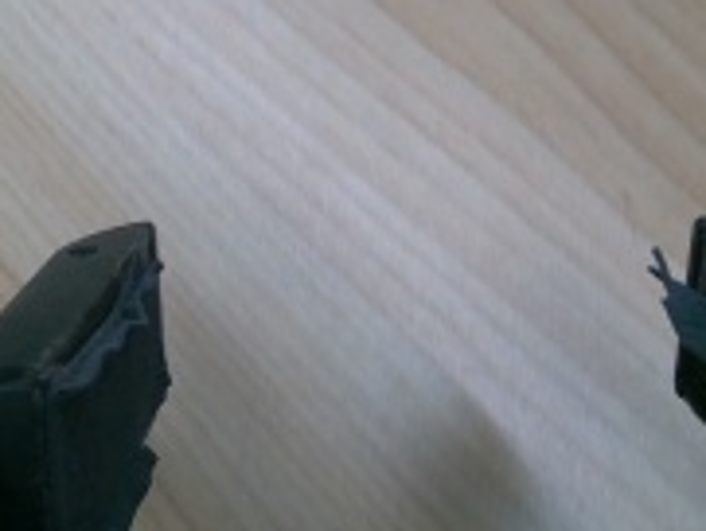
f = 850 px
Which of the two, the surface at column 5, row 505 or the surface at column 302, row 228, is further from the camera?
the surface at column 302, row 228
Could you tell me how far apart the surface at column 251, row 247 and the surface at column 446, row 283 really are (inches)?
approximately 1.2 inches
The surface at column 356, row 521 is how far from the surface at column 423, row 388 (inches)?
approximately 0.8 inches
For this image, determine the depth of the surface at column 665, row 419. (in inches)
approximately 5.2 inches
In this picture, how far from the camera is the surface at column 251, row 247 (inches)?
approximately 4.9 inches
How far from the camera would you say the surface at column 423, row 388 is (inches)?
approximately 4.9 inches
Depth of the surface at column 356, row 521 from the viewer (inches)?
approximately 4.6 inches
